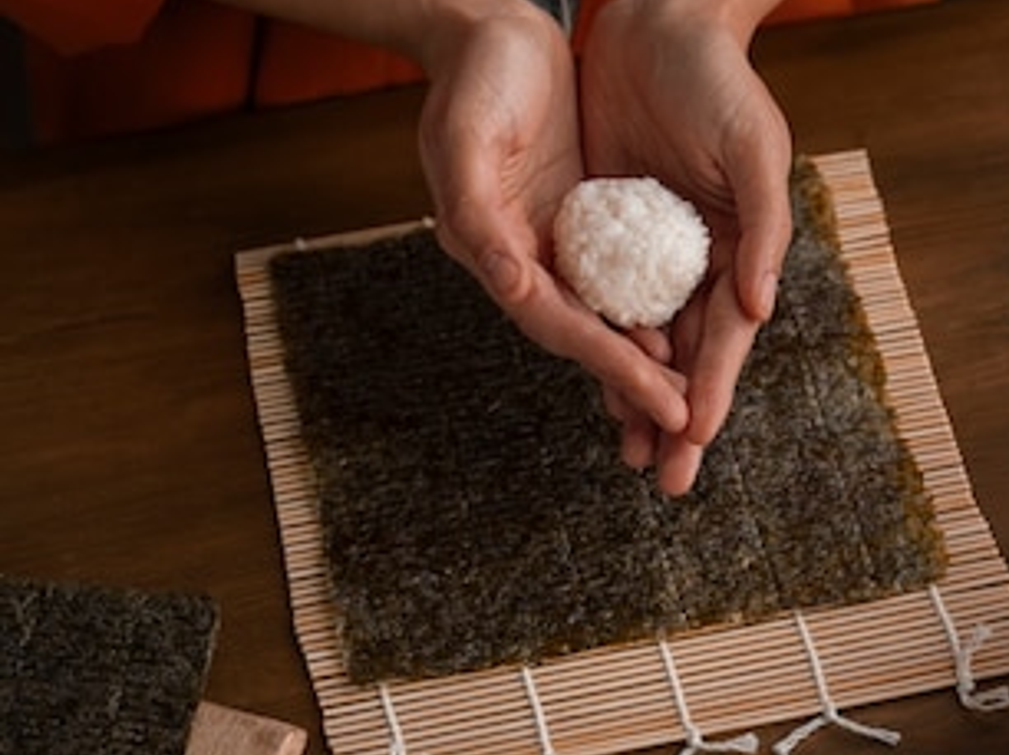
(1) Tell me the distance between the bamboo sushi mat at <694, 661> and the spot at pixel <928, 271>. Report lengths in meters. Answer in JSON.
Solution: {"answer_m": 0.20}
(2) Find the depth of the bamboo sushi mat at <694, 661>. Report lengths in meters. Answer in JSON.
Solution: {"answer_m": 1.18}
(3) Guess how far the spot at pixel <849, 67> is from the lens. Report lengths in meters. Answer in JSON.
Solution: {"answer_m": 1.35}
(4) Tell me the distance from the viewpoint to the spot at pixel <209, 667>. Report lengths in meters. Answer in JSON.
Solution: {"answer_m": 1.17}
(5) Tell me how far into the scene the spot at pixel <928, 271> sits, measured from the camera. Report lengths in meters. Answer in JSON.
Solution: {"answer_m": 1.28}
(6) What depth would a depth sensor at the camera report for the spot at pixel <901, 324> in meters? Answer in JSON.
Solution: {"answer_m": 1.27}
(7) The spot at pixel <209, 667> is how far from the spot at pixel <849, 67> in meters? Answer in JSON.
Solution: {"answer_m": 0.38}
